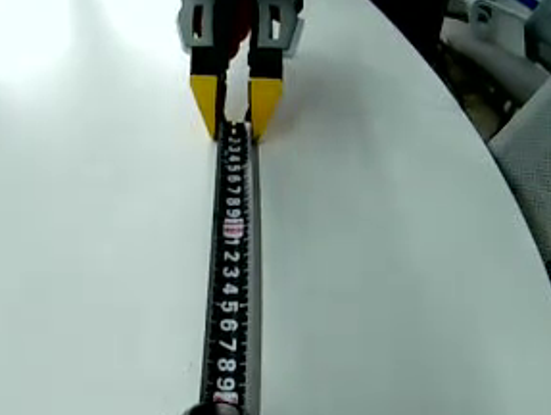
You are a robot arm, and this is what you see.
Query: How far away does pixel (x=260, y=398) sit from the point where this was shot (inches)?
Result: I'd estimate 6.7 inches.
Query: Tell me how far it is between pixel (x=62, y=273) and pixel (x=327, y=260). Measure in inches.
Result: 6.0 inches
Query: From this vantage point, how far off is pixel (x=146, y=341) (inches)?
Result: Close to 7.4 inches.
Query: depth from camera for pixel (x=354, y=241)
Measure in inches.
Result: Somewhere near 9.5 inches.
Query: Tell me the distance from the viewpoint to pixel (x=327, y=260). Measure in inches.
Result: I'd estimate 9.1 inches.
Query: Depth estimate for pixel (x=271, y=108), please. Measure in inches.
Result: I'd estimate 11.2 inches.
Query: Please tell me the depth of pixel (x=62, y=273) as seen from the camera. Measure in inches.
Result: 8.4 inches or so.
